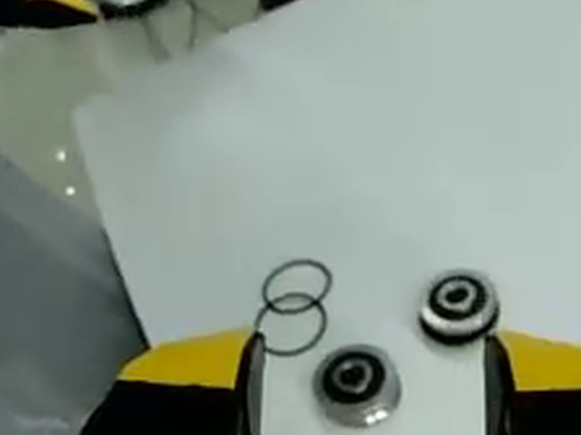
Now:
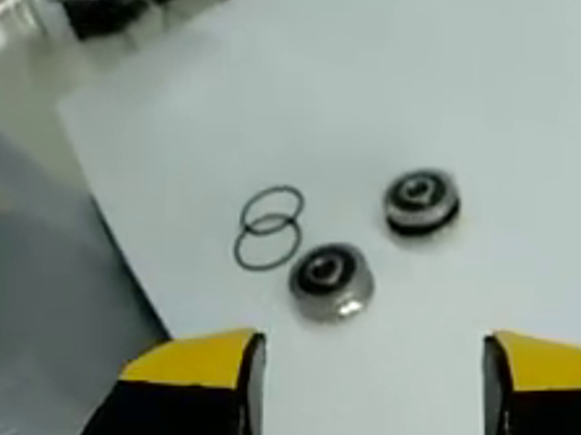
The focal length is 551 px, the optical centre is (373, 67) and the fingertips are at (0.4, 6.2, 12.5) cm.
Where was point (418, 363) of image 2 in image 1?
out of view
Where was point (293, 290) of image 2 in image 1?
[317, 391]
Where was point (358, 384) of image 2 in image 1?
out of view
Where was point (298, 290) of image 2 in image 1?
[322, 393]
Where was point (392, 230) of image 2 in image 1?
[425, 334]
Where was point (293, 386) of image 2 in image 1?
out of view
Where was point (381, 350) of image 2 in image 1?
out of view
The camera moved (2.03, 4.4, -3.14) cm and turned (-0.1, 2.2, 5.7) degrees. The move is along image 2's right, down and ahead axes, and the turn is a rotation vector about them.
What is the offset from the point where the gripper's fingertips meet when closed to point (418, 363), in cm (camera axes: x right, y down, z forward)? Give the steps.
In image 1: out of view, so can't triangulate
Depth by eye ≈ 22.4 cm
Right of the camera ≈ 2.0 cm
Down from the camera ≈ 13.4 cm
Offset = (right, down, depth) − fingertips = (2.0, 13.4, 22.4) − (0.4, 6.2, 12.5) = (1.6, 7.2, 9.9) cm
Is that point where the fingertips would close? no
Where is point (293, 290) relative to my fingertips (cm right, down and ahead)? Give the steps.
In image 1: (317, 391)
Lens distortion: too large to triangulate
Depth by eye ≈ 26.0 cm
Right of the camera ≈ -4.1 cm
Down from the camera ≈ 11.2 cm
Offset = (right, down, depth) − fingertips = (-4.1, 11.2, 26.0) − (0.4, 6.2, 12.5) = (-4.5, 5.0, 13.5) cm
Is that point where the fingertips would close? no
